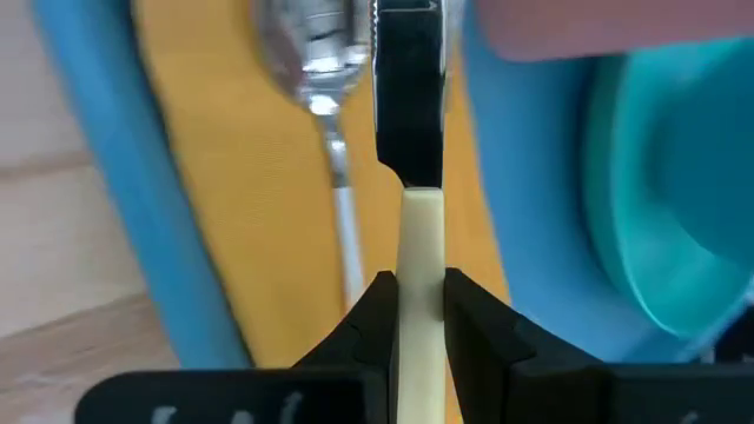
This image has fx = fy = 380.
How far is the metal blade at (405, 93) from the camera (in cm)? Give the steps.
Real size ≈ 1.6 cm
Edges: (375, 93), (442, 93)
Apparent size = 442 - 375 = 67 px
Distance = focal length · real size / apparent size = 380 · 1.6 / 67 = 9.1 cm
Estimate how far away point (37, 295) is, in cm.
11.2
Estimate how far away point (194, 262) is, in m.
0.125
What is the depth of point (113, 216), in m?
0.117
